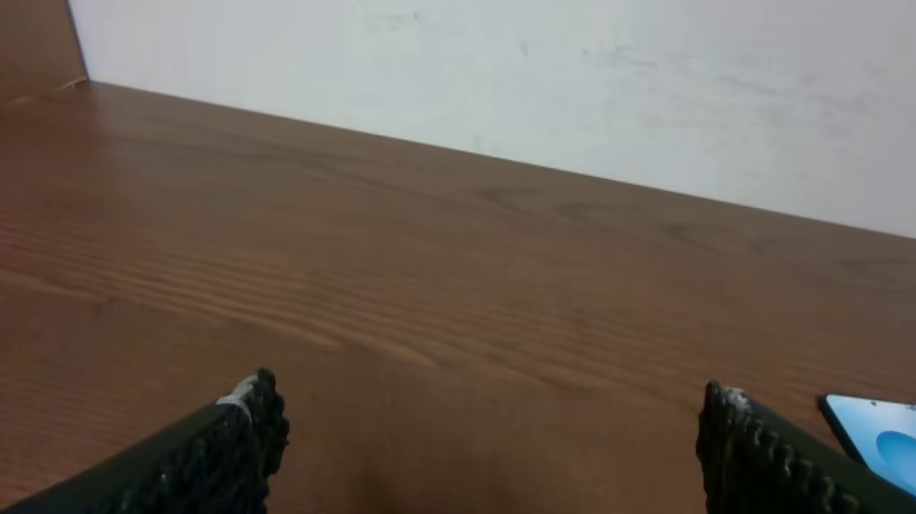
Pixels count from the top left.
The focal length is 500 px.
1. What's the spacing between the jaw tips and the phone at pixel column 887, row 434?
34.9 cm
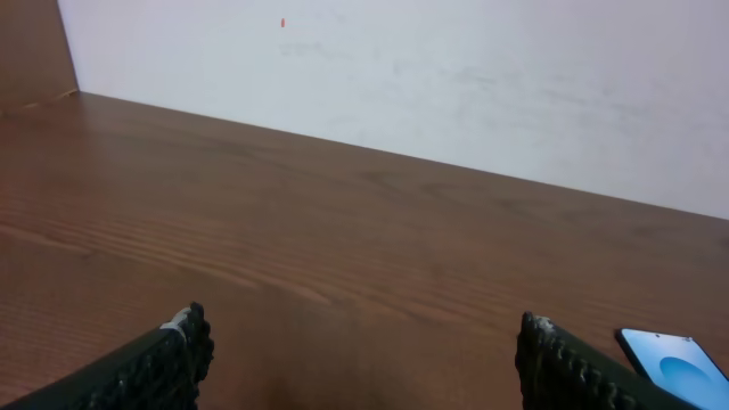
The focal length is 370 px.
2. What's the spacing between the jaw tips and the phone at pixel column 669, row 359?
35.4 cm
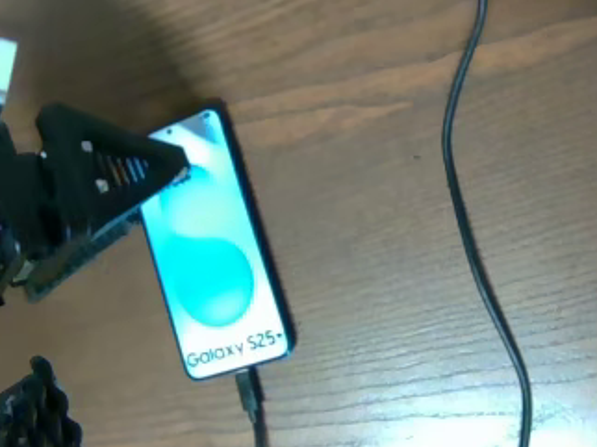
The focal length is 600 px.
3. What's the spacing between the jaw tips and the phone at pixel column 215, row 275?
28.2 cm
